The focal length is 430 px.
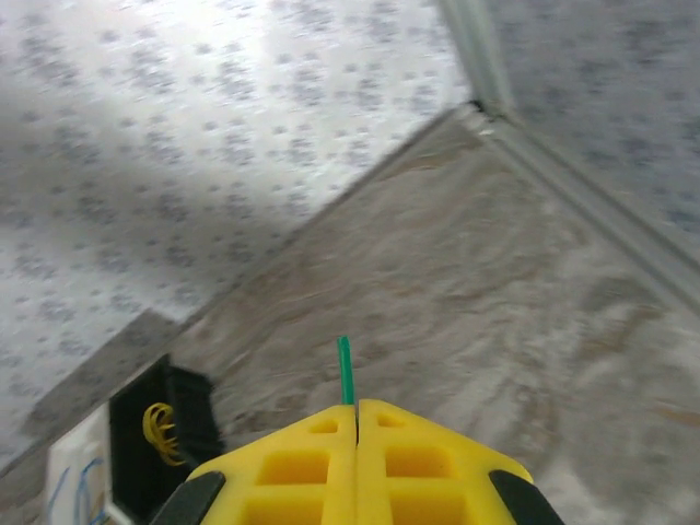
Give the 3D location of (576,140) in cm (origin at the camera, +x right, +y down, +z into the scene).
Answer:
(27.0, -14.7, 50.8)

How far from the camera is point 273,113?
1.717 feet

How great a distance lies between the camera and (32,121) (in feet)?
1.40

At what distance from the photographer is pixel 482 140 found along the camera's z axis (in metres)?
0.56

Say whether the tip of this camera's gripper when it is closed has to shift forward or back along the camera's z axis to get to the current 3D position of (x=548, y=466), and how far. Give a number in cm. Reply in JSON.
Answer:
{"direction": "forward", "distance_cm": 27.7}

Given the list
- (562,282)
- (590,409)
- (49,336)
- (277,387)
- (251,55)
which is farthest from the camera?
(49,336)

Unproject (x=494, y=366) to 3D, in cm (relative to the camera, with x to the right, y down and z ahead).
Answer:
(14.4, 10.5, 42.9)

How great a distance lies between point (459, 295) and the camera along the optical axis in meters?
0.48

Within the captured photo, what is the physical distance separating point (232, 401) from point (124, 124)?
371 millimetres

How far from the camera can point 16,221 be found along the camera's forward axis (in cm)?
49.0

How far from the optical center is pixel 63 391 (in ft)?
2.34

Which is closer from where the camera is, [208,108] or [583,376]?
[583,376]

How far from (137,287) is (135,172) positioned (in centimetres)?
19.5

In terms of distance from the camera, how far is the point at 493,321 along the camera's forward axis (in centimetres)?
45.0

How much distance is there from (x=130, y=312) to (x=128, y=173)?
0.25 m

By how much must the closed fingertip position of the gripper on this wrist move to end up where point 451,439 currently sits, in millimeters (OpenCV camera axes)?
(16, -5, -20)

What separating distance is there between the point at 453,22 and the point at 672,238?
0.34 metres

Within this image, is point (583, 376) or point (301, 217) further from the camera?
point (301, 217)

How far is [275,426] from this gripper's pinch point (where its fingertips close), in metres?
0.48

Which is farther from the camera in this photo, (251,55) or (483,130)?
(483,130)

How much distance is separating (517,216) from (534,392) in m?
0.20

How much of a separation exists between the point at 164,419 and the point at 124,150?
1.167ft

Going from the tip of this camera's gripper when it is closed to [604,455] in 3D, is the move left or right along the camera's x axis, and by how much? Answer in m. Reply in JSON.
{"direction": "right", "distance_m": 0.211}

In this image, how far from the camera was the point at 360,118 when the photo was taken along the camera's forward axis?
57.6 cm

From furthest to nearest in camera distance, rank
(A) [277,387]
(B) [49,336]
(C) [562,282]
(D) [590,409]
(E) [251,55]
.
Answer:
(B) [49,336] → (A) [277,387] → (E) [251,55] → (C) [562,282] → (D) [590,409]

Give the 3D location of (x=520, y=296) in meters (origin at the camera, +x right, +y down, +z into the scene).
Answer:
(0.177, 0.036, 0.447)

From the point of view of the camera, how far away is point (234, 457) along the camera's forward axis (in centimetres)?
6.8
